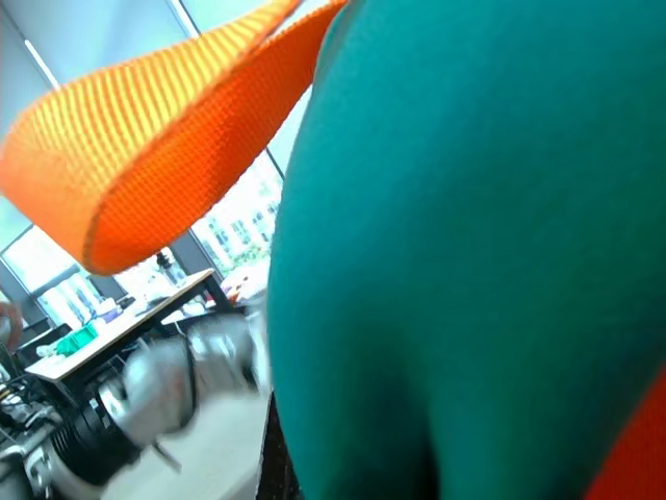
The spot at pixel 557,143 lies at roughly 5.3 centimeters from the camera.
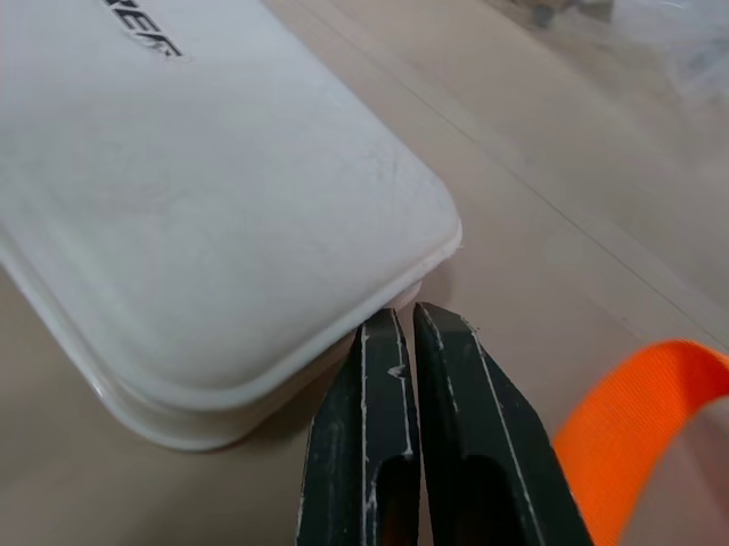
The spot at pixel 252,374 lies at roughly 7.3 centimeters from the camera.
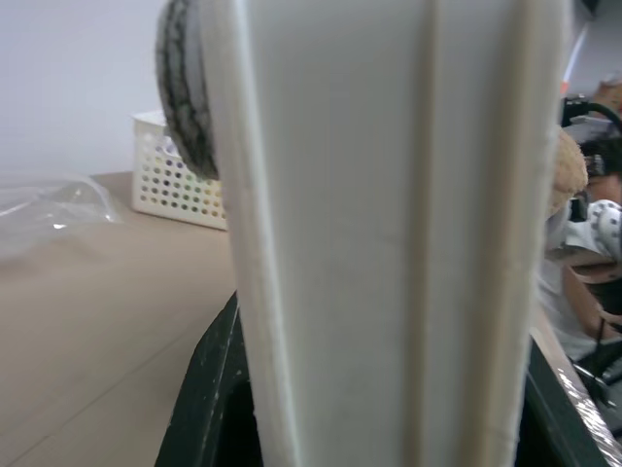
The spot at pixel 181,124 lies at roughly 6.1 centimeters from the camera.
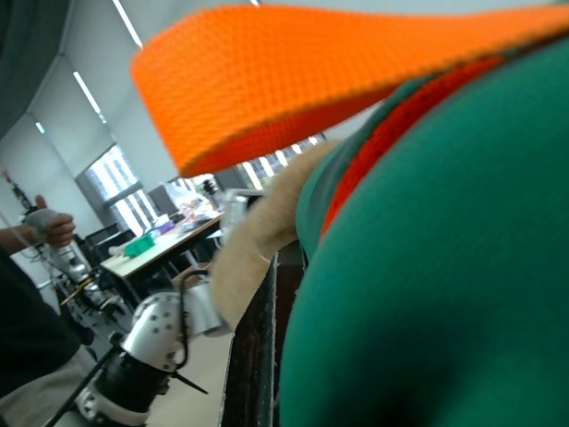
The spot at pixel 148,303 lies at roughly 36.9 centimeters from the camera.
